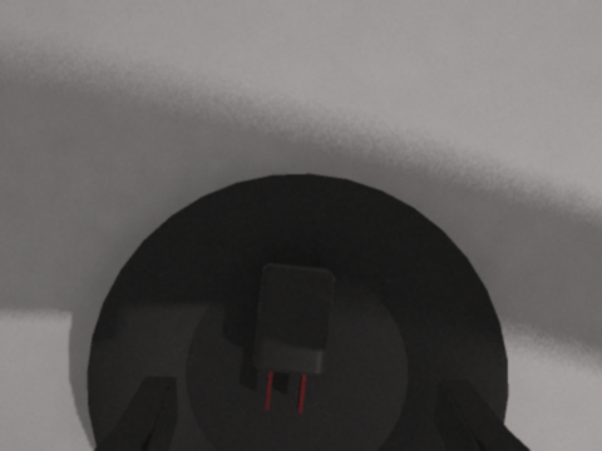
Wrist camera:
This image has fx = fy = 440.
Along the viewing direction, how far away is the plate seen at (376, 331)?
18.3 cm
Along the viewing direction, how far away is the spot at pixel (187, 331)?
17.7 cm
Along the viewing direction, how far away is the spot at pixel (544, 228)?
19.1 cm
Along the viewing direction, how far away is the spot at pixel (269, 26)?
18.2 cm
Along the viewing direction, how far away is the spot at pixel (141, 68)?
17.9 cm
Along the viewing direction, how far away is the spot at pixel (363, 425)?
18.3 cm
